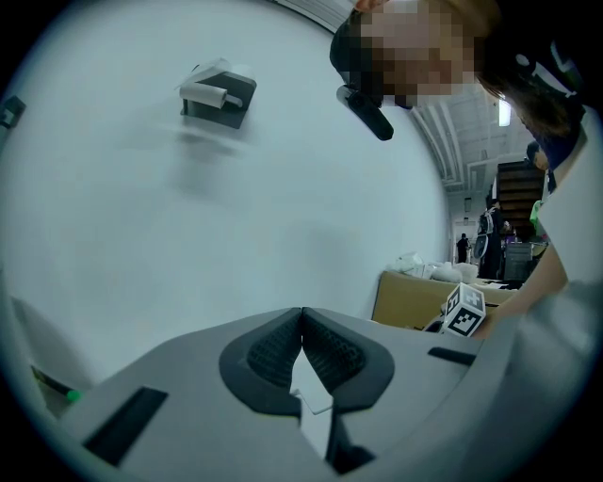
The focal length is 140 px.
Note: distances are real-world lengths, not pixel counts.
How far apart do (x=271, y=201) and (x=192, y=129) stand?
30.4 centimetres

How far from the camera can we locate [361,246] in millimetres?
579

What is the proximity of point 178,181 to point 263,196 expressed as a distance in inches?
8.68

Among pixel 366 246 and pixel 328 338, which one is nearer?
pixel 328 338

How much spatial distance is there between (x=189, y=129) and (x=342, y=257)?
0.634 m

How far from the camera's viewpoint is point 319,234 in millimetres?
467

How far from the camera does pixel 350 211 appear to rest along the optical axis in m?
0.539

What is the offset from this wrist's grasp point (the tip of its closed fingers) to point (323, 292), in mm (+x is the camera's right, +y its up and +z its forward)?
(67, -137, 375)

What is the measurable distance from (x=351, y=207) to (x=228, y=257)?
1.538ft

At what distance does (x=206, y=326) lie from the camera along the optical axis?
0.298m

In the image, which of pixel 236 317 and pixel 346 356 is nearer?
pixel 346 356

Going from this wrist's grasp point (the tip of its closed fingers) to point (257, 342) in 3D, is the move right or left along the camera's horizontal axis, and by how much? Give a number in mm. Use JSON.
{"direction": "left", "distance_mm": 31}

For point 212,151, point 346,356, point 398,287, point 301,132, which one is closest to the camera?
point 346,356

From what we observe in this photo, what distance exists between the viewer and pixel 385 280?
64.5 cm

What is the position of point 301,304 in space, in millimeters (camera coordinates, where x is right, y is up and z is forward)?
(-5, -215, 439)

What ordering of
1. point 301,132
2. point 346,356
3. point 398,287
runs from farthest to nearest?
1. point 398,287
2. point 301,132
3. point 346,356

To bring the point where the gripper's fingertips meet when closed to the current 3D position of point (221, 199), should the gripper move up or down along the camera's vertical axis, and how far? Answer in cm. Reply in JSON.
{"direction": "up", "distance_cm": 15.3}

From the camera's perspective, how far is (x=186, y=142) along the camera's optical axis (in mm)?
262

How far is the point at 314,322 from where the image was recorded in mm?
88

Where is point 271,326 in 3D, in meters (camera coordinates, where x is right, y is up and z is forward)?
(-0.019, -0.053, 0.077)

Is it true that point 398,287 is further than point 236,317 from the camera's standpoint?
Yes

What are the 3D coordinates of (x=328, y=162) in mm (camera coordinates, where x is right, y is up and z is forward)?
(95, 282, 482)

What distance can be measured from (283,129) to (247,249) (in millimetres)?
391

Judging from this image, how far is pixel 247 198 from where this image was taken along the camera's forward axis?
0.351 metres

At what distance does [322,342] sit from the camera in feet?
0.261

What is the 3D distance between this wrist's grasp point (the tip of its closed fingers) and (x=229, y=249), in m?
0.294

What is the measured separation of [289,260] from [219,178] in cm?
29.5
